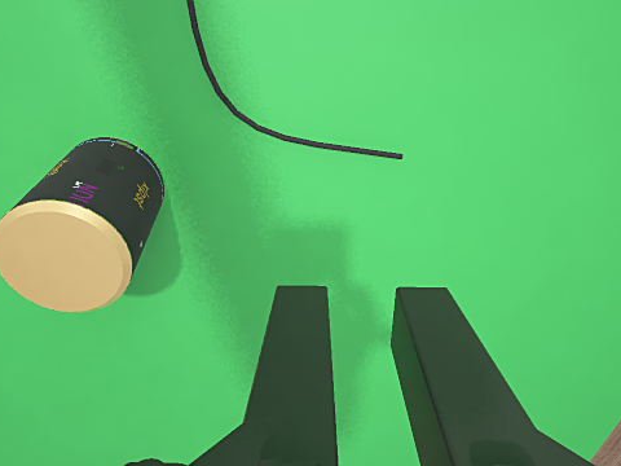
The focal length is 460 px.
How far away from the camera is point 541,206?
38.7 cm

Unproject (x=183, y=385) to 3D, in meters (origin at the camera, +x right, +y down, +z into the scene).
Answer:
(-0.127, 0.152, 0.454)

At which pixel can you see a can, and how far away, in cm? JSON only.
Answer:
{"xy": [80, 227], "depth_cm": 23.6}

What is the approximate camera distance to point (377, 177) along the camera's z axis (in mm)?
360

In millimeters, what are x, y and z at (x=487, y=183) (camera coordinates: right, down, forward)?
(140, -40, 371)

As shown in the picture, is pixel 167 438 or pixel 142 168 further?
pixel 167 438

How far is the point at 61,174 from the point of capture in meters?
0.262

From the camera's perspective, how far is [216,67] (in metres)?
0.307

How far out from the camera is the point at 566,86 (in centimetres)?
33.7

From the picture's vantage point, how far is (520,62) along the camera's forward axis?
1.068 feet

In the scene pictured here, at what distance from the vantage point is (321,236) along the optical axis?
0.381 metres

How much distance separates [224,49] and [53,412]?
0.397 m

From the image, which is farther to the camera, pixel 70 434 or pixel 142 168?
pixel 70 434

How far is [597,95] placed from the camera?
34.3cm

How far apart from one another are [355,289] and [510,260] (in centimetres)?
13.9

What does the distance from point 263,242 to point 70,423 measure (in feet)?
0.973

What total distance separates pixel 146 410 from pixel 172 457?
0.081m
